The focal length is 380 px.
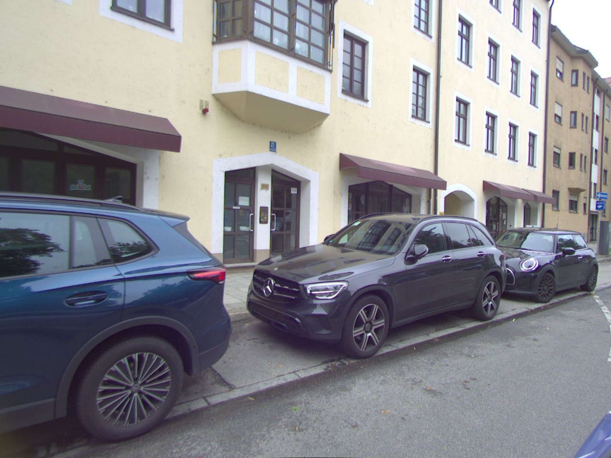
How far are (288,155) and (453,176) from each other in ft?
28.2

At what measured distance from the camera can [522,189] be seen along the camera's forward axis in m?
18.6

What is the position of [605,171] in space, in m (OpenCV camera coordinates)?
(25.66, -4.71, 31.63)

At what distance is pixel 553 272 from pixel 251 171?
23.9 ft

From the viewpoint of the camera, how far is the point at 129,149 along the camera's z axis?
24.7 ft

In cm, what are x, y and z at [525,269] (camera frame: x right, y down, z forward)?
(433, 76, 732)

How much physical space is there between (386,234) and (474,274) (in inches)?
60.2

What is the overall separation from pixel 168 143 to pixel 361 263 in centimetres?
471

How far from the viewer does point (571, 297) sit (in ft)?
25.8

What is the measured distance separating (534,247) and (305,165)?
5.85 meters

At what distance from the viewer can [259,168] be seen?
985 cm

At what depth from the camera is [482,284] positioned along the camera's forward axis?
5824mm

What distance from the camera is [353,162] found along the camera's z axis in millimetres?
10983

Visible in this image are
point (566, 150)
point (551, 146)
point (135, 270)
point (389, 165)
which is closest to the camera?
point (135, 270)

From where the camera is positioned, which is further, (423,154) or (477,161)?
(477,161)

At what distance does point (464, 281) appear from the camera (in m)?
5.43

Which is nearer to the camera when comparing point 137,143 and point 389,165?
point 137,143

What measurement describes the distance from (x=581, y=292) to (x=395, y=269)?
21.5 feet

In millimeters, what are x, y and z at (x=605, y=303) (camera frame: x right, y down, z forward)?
(5865, 1405, 7249)

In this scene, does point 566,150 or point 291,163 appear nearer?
point 291,163

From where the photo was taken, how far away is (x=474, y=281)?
18.6ft

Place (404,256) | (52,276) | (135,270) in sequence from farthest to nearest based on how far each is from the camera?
(404,256) → (135,270) → (52,276)

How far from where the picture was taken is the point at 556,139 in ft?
77.5
